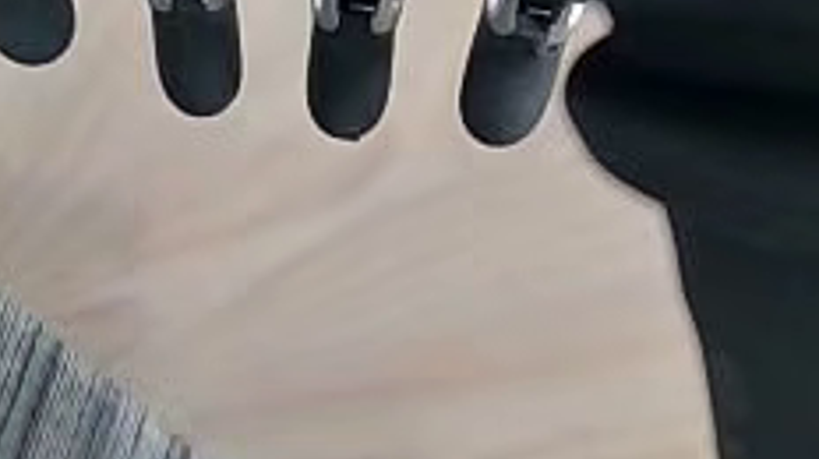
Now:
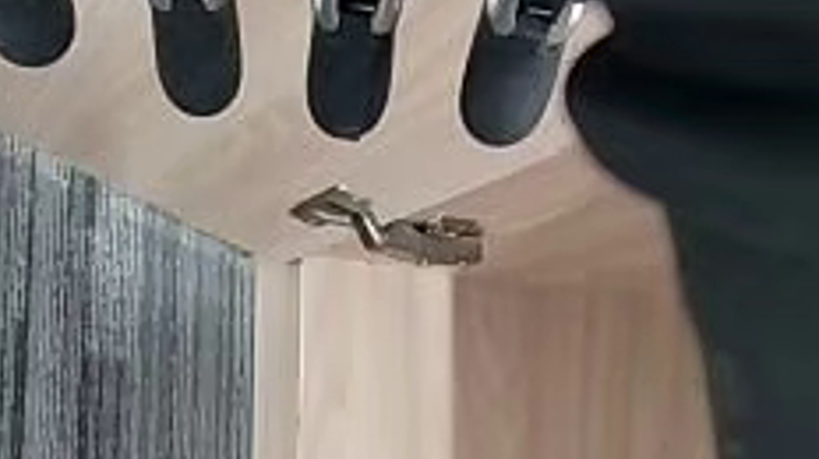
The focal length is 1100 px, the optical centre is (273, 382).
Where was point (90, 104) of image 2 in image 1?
[225, 400]
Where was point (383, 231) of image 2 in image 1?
out of view
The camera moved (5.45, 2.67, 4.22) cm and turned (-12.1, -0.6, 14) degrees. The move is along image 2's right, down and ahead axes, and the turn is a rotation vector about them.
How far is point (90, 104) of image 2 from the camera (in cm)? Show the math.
Match in image 1: (225, 400)
Lens distortion: small
Corrected for the turn = (225, 400) rotated by (12.1, 0.6, -14) degrees = (213, 177)
Shift in x = 213 − 90 = 123 px
Pixels from centre = 213 − 273 = -60 px
Depth = (focal length × move right − pixels from centre × move ahead) ÷ shift = (1100 × 5.45 − (-60) × 4.22) ÷ 123 = (5995 − (-253.2)) ÷ 123 = 6248.2 ÷ 123 = 50.8 cm
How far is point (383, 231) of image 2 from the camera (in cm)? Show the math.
Match in image 1: out of view, so can't triangulate
Depth by eye ≈ 55.6 cm
